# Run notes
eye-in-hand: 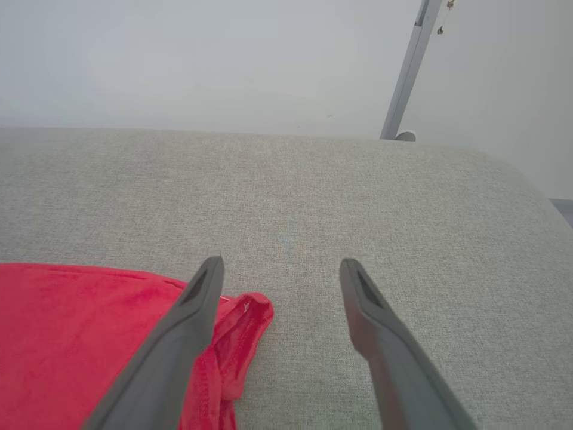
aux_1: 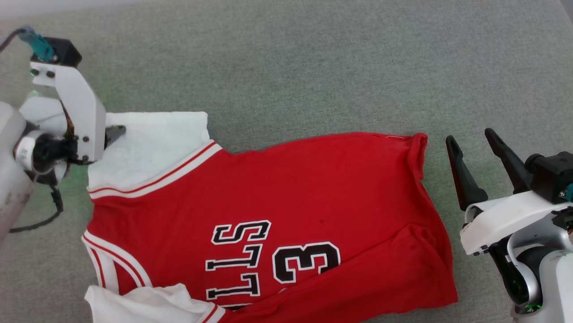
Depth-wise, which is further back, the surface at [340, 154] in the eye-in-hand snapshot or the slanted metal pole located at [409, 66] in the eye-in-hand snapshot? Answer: The slanted metal pole located at [409, 66] in the eye-in-hand snapshot
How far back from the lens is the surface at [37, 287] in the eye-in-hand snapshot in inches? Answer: Approximately 7.7 in
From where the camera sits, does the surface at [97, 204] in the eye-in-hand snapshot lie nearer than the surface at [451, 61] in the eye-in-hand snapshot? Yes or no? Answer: Yes
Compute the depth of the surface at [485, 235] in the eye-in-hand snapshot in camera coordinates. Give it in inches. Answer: Approximately 10.8 in
